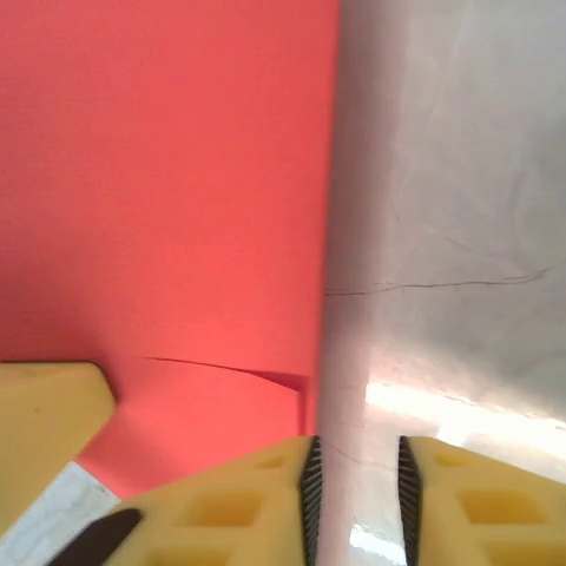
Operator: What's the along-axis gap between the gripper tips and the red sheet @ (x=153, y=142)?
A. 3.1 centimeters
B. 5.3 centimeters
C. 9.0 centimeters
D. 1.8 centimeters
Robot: B
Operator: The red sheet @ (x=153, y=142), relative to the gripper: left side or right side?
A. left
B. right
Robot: A
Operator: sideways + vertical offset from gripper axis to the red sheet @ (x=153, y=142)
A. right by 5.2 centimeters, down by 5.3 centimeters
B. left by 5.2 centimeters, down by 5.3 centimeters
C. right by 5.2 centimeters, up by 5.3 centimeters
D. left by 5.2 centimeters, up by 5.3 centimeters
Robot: D
